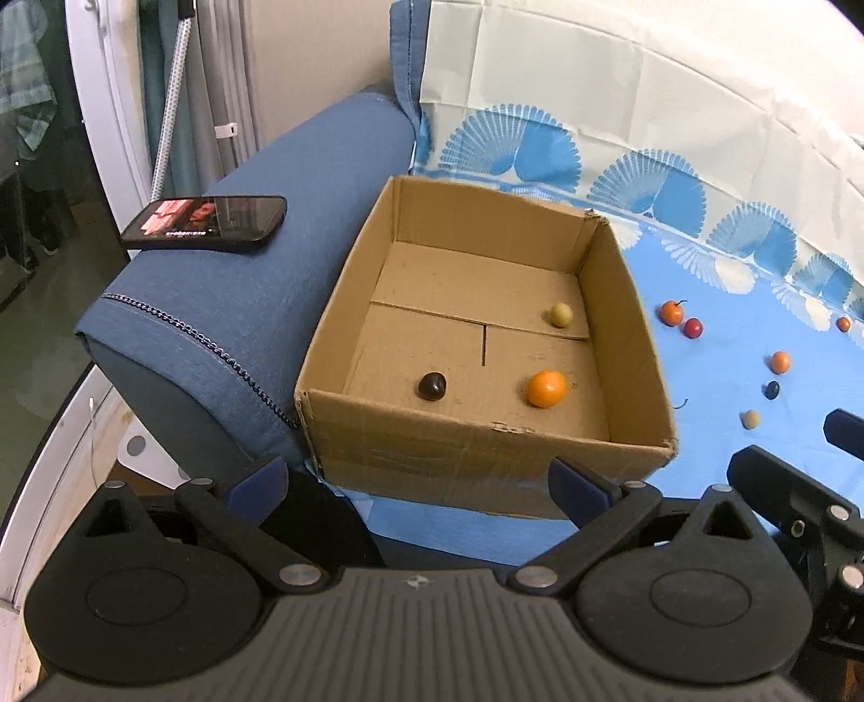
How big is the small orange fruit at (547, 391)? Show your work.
Actual size ~ 3.5 cm
Endpoints: (547, 370), (547, 407)
Size in pixels = 407 - 370 = 37 px
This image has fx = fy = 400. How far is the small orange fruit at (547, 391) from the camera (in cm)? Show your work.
Depth = focal length * actual size / size in pixels = 400 * 3.5 / 37 = 37.8 cm
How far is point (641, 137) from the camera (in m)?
0.583
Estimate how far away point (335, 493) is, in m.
0.339
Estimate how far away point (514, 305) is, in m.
0.475
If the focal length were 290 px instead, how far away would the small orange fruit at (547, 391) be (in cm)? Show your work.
Depth = focal length * actual size / size in pixels = 290 * 3.5 / 37 = 27.4 cm
